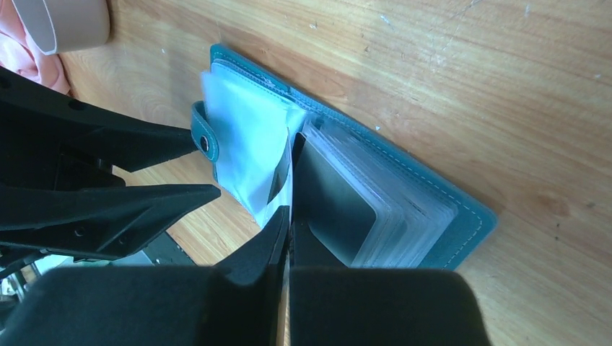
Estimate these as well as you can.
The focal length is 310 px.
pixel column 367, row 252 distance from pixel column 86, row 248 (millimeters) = 163
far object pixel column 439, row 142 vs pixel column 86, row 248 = pixel column 86, row 248
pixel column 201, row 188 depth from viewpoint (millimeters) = 191
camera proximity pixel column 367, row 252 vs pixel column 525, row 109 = pixel column 525, row 109
